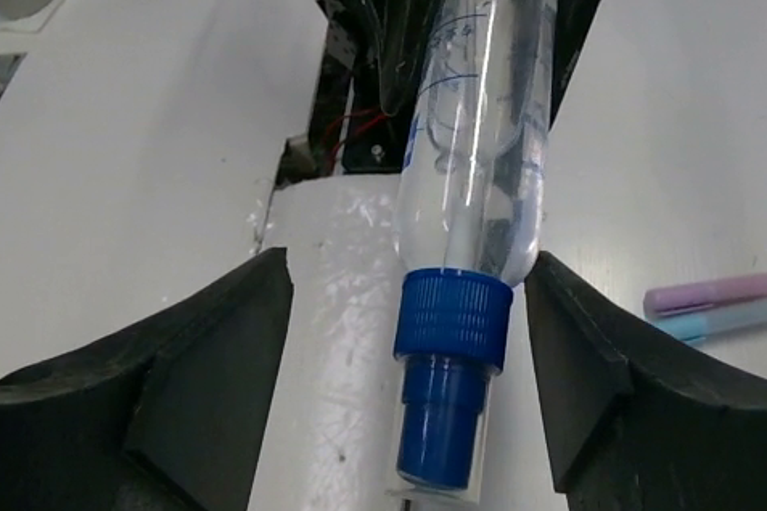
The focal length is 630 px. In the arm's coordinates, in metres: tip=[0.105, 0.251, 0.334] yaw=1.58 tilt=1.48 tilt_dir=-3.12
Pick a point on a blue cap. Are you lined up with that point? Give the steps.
Blue cap: at (454, 314)
Going straight down, the gripper lands at: (406, 262)
Offset right in the picture: about 0.013 m
Offset up in the picture: about -0.021 m
Picture right, in the arm's axes = (cos(yaw), sin(yaw)) = (cos(1.58), sin(1.58)) = (-0.009, 1.000)
Picture up, in the arm's axes = (-sin(yaw), cos(yaw)) = (-1.000, -0.009)
Move = offset right * picture right + offset up * picture up = 0.013 * (-0.009, 1.000) + (-0.021) * (-1.000, -0.009) = (0.021, 0.013) m
New position = tip + move = (0.105, 0.251) + (0.021, 0.013) = (0.126, 0.264) m
Length of the move = sqrt(0.021^2 + 0.013^2) = 0.025 m
Lined up (within 0.02 m)? 0.025 >= 0.02, so no
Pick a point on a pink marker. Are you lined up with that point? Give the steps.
Pink marker: at (685, 298)
Going straight down, the gripper lands at: (406, 262)
Offset right in the picture: about 0.146 m
Offset up in the picture: about 0.121 m (measured in the arm's xy plane; from this camera angle, the point appears below the landing spot)
Picture right, in the arm's axes = (cos(yaw), sin(yaw)) = (cos(1.58), sin(1.58)) = (-0.009, 1.000)
Picture up, in the arm's axes = (-sin(yaw), cos(yaw)) = (-1.000, -0.009)
Move = offset right * picture right + offset up * picture up = 0.146 * (-0.009, 1.000) + 0.121 * (-1.000, -0.009) = (-0.122, 0.145) m
New position = tip + move = (0.105, 0.251) + (-0.122, 0.145) = (-0.017, 0.396) m
Length of the move = sqrt((-0.122)^2 + 0.145^2) = 0.189 m
Lined up (within 0.02 m)? 0.189 >= 0.02, so no
